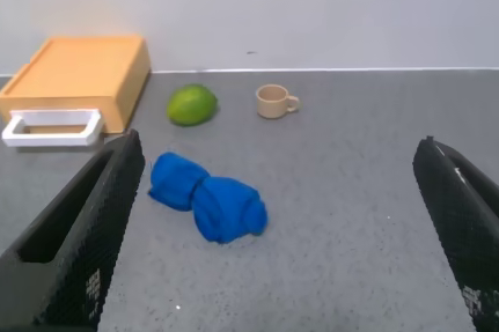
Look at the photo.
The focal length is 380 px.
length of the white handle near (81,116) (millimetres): 154
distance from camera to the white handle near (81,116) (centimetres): 60
